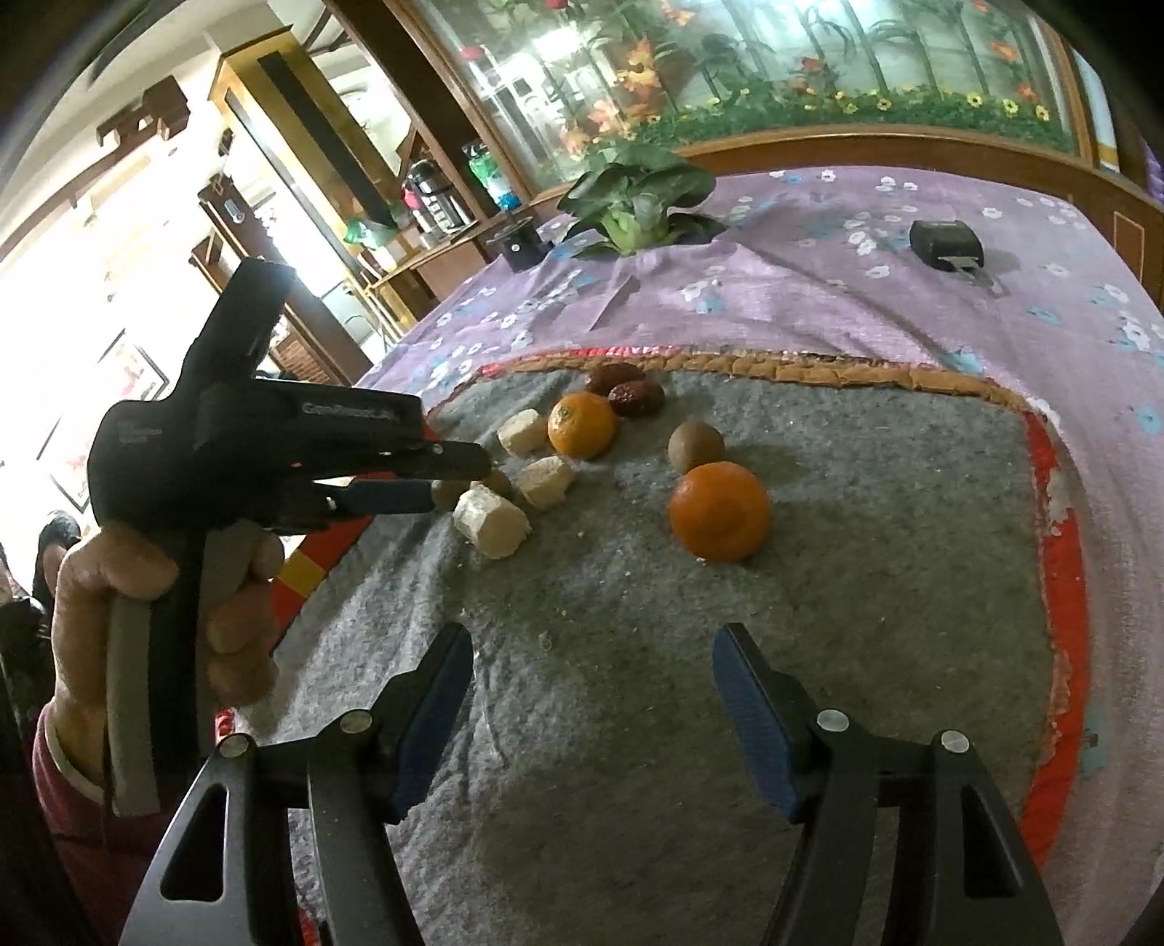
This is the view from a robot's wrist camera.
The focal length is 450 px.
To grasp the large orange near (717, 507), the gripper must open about 3.4 centimetres.
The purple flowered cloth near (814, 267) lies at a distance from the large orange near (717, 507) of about 24.7 centimetres.
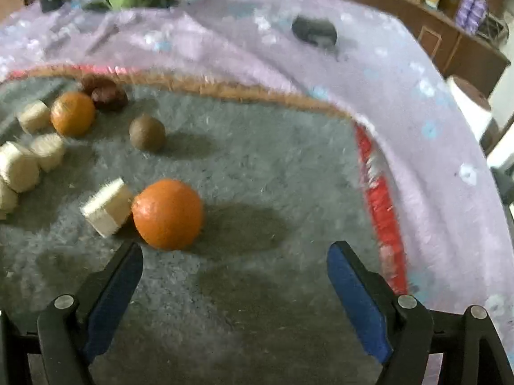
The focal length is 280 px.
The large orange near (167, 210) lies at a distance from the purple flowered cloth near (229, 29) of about 28.3 centimetres.
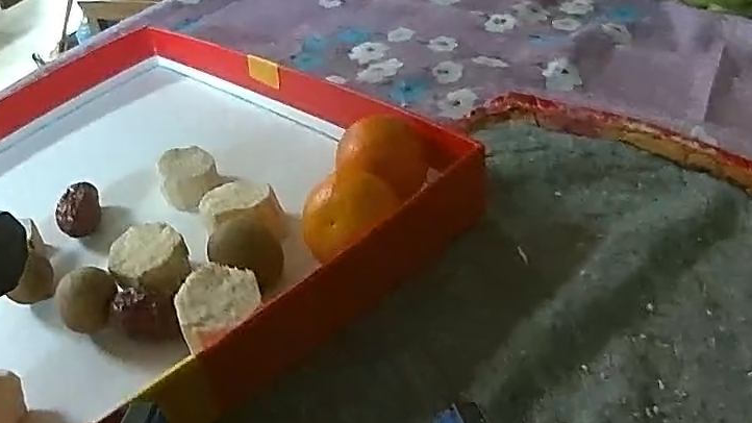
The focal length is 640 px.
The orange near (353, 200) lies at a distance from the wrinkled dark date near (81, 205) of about 11.8 centimetres.
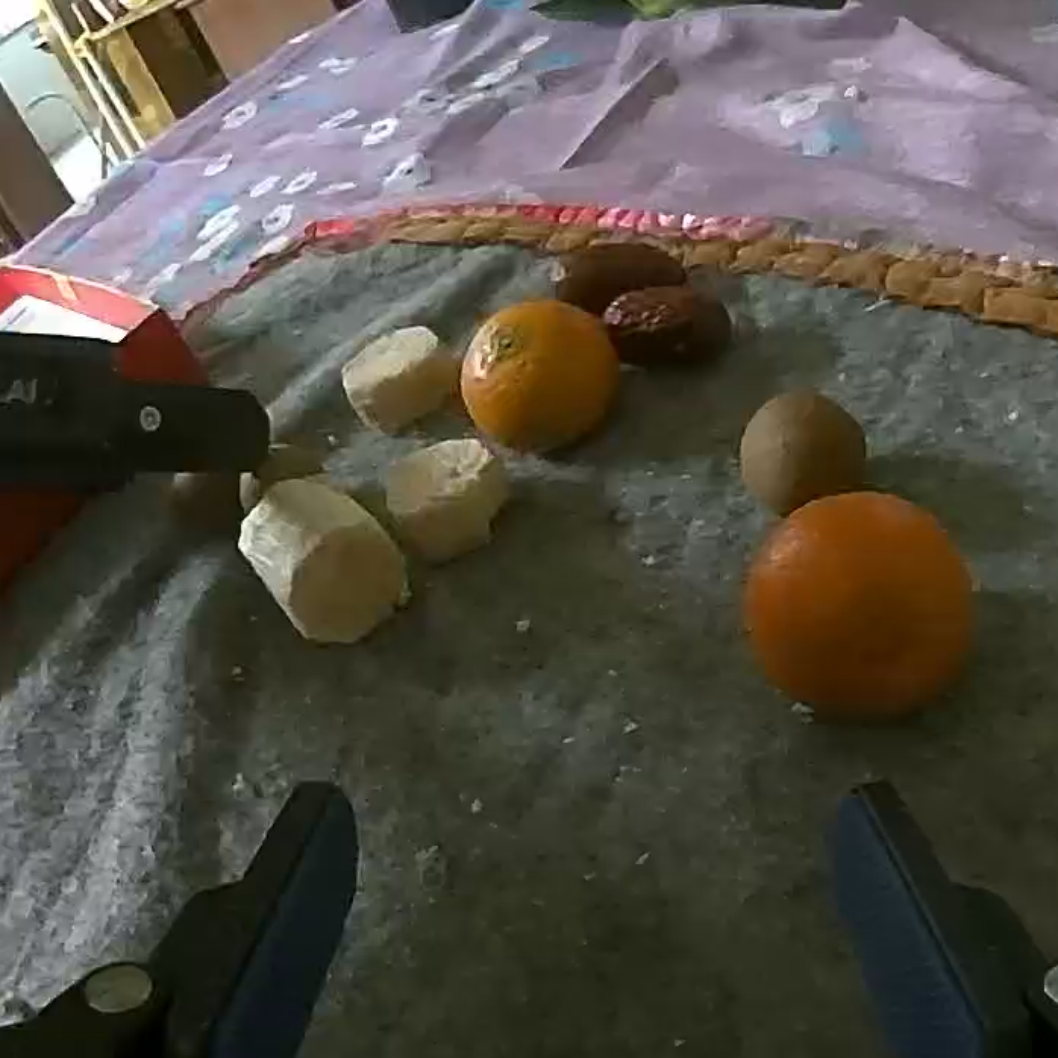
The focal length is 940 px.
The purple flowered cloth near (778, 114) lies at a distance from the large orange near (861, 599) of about 21.4 centimetres.
